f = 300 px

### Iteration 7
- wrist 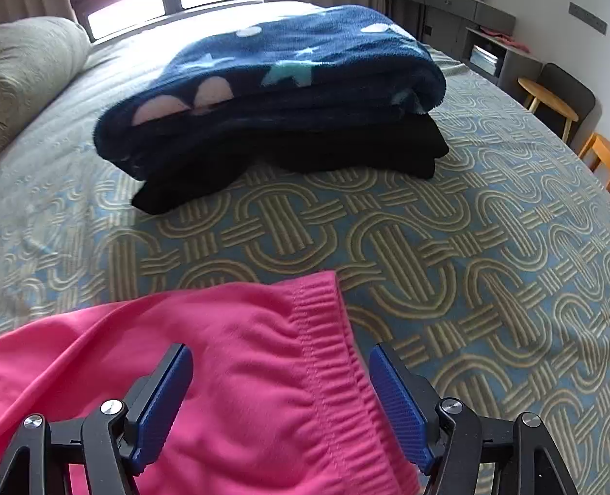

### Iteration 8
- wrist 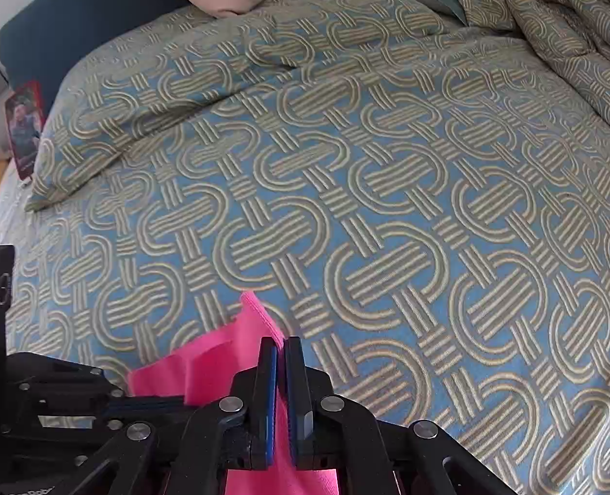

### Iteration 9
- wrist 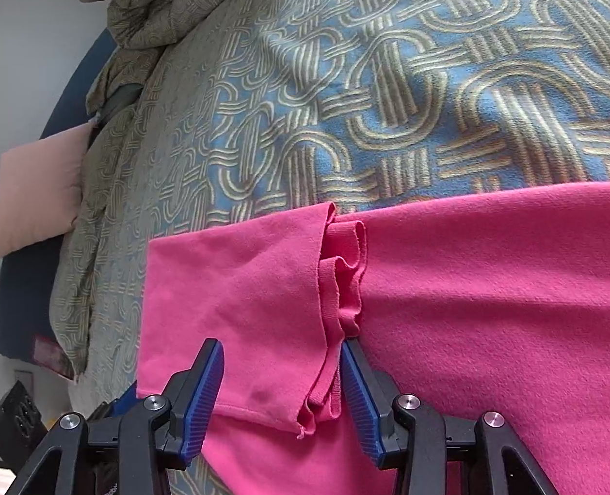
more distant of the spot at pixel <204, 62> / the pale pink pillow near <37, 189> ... the pale pink pillow near <37, 189>
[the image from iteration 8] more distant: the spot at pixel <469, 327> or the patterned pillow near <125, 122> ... the patterned pillow near <125, 122>
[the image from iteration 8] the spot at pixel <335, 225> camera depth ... 21.3 cm
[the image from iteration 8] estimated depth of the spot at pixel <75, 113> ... 25.3 cm
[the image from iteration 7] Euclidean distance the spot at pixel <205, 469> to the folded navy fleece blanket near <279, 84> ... 23.3 cm
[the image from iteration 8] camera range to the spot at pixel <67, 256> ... 22.9 cm
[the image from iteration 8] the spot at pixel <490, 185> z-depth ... 21.6 cm
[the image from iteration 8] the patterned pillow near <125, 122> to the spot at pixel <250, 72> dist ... 15.5 cm
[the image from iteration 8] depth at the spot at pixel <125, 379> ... 16.7 cm
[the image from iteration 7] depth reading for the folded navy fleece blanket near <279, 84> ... 18.6 cm
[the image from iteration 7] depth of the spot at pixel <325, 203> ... 23.3 cm
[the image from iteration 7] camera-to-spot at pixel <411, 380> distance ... 8.4 cm
